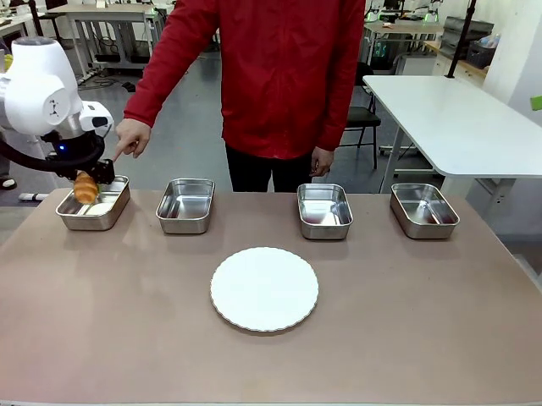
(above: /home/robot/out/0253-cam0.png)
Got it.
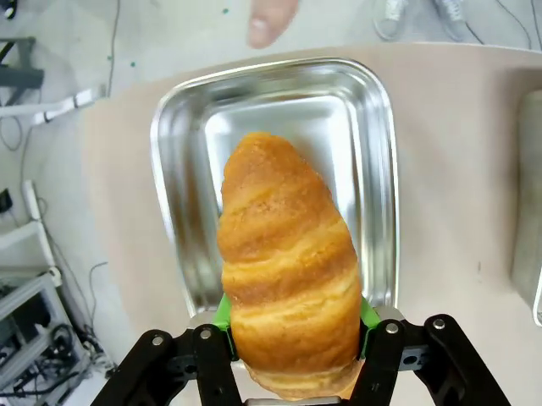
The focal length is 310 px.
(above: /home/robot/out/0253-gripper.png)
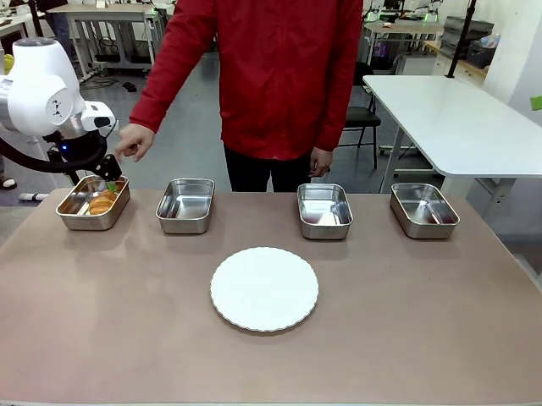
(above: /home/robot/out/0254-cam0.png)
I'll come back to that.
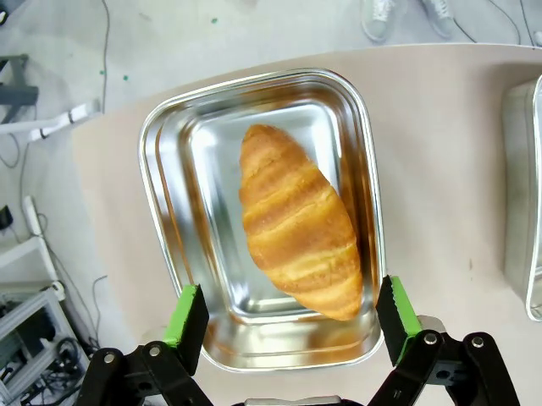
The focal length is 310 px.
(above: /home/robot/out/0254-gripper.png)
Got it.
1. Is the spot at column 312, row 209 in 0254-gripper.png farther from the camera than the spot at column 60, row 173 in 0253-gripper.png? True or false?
false
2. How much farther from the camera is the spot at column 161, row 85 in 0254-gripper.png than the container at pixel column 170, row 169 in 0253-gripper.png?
93.2 cm
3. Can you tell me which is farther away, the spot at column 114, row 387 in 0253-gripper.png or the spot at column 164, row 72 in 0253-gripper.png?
the spot at column 164, row 72 in 0253-gripper.png
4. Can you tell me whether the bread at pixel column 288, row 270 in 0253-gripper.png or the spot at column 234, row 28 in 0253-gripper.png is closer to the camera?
the bread at pixel column 288, row 270 in 0253-gripper.png
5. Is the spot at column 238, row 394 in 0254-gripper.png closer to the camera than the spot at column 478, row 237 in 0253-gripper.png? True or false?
false
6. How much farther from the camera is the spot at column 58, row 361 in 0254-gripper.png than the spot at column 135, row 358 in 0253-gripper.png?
112.7 cm
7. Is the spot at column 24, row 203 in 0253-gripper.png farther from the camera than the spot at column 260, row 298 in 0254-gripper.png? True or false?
true
